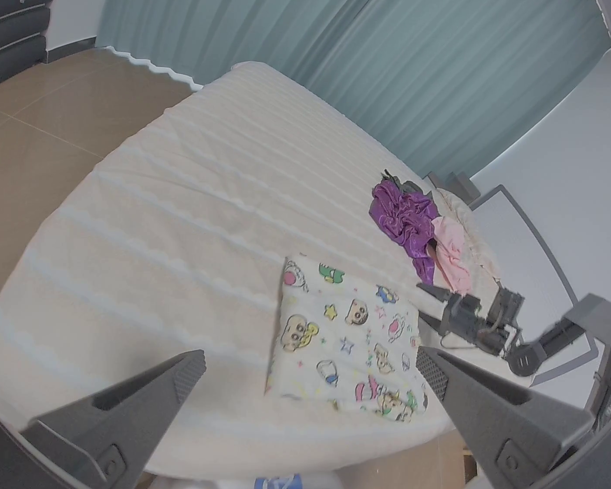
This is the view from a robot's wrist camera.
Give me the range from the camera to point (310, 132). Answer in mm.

It's about 738 millimeters away.

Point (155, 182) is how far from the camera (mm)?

295 millimeters.

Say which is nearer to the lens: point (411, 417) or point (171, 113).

Point (411, 417), I think.

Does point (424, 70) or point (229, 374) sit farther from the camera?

I'd go with point (424, 70).

